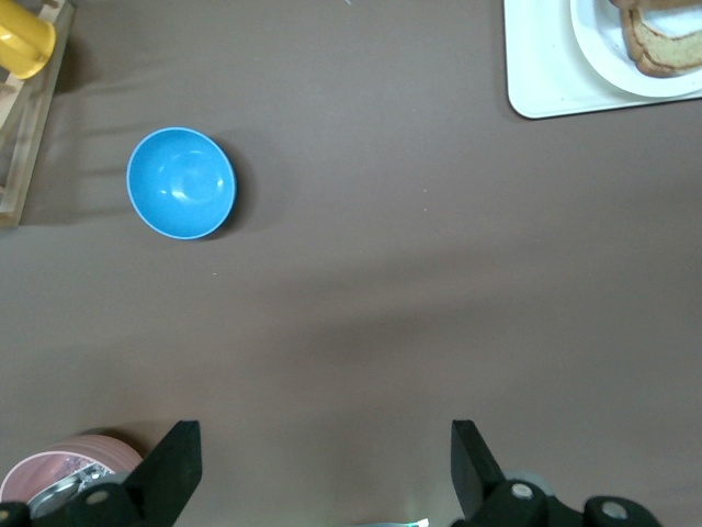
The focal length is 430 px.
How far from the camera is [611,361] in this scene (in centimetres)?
58.7

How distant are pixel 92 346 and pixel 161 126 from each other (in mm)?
338

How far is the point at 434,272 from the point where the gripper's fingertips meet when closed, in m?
0.430

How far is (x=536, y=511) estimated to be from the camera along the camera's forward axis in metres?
0.096

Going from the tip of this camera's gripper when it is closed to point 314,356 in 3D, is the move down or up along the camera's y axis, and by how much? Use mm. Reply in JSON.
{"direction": "down", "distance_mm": 63}

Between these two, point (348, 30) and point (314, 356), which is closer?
point (348, 30)

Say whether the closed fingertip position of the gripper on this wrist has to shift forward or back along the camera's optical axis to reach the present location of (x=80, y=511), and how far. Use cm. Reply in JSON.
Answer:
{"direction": "back", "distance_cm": 6.5}

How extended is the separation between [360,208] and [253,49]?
0.776 ft

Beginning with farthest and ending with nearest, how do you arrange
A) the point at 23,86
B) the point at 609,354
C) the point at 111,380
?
the point at 111,380 > the point at 609,354 > the point at 23,86

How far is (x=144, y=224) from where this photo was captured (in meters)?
0.581

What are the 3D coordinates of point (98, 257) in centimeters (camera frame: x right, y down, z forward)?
(-36.1, -1.6, 59.5)

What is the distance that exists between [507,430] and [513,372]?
9.2 centimetres

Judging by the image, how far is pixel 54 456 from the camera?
62.3cm

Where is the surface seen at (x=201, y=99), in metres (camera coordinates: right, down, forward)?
(-0.196, -0.217, 0.542)

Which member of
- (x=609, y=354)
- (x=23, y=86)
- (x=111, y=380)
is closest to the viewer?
(x=23, y=86)

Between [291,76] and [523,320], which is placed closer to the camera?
[291,76]

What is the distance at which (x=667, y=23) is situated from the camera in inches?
18.61

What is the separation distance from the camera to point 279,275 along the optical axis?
1.922 feet

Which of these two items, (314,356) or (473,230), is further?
(314,356)

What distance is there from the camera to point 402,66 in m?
0.521

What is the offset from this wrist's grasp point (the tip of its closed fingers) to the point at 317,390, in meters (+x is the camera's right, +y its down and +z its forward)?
(-0.043, 0.115, 0.455)

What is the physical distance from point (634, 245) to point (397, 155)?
33.2cm

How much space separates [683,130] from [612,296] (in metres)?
0.222

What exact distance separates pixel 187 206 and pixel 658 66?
591 millimetres

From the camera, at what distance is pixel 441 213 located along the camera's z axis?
1.825ft

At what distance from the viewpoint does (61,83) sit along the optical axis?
54.7cm

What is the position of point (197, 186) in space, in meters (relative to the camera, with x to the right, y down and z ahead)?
(-0.205, -0.108, 0.557)
